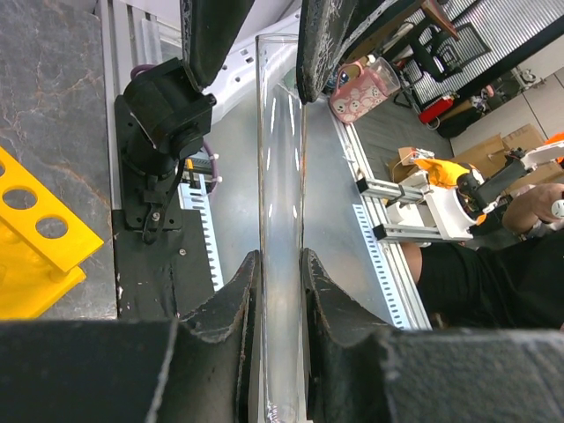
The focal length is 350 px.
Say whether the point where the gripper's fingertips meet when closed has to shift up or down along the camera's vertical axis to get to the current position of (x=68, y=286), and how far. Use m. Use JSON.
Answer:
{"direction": "down", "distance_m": 0.053}

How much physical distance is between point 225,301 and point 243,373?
0.093 feet

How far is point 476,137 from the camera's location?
149.50 inches

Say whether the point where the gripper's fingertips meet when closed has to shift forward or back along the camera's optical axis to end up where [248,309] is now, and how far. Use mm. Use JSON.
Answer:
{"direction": "back", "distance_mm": 66}

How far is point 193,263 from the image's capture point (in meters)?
0.433

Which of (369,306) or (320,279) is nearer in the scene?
(320,279)

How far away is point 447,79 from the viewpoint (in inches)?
146.65

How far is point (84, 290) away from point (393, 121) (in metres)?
3.451

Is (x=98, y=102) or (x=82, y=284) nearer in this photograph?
(x=82, y=284)

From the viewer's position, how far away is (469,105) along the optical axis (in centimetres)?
373.2

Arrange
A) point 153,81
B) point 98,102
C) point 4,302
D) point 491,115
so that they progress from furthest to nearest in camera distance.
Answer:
point 491,115 → point 98,102 → point 153,81 → point 4,302

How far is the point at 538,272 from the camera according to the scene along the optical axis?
0.901 meters

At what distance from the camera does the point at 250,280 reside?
0.104 meters

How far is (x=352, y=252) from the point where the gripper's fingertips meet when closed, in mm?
520

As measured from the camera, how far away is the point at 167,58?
1.886 ft

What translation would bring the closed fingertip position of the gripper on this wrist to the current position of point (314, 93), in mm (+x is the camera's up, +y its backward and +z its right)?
(57, 39, 10)

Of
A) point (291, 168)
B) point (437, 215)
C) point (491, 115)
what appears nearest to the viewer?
point (291, 168)

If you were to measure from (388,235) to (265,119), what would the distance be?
0.625 meters

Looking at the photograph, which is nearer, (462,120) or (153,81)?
(153,81)

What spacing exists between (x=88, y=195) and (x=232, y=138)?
0.256 meters

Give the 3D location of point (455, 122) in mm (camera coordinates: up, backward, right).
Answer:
(1037, -3923, 1921)

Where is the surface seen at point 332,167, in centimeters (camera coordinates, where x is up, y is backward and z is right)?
(9.6, -73.7, 9.7)

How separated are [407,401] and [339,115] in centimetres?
86.0

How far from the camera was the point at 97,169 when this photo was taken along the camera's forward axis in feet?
1.349

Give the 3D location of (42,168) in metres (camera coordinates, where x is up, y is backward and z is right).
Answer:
(0.048, -0.372, -0.266)

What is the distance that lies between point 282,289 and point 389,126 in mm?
3420

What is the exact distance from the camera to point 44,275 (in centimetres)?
31.7
